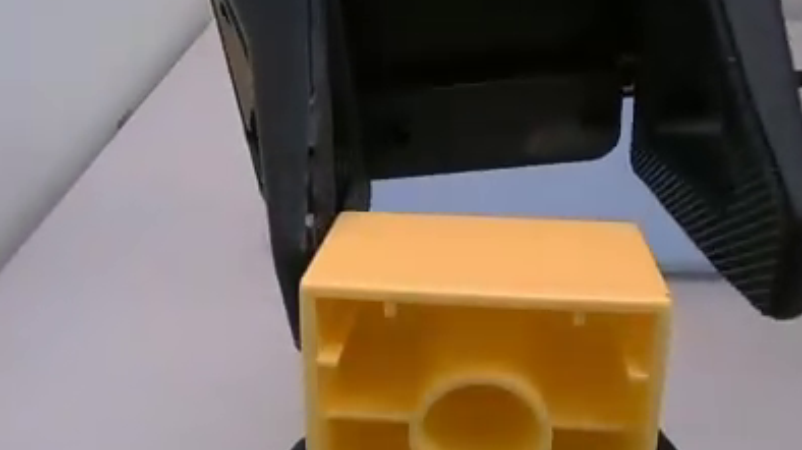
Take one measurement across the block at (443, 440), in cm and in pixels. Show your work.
Actual span ≈ 3.2 cm
Edge pixels: (308, 440), (654, 440)
Apparent span = 654 − 308 = 346 px
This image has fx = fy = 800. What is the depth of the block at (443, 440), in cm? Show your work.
Distance = focal length × actual span / apparent span = 800 × 3.2 / 346 = 7.4 cm
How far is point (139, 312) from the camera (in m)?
0.49
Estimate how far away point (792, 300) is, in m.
0.09
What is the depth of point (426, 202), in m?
0.57
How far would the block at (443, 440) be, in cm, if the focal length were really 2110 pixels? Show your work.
Distance = focal length × actual span / apparent span = 2110 × 3.2 / 346 = 19.5 cm
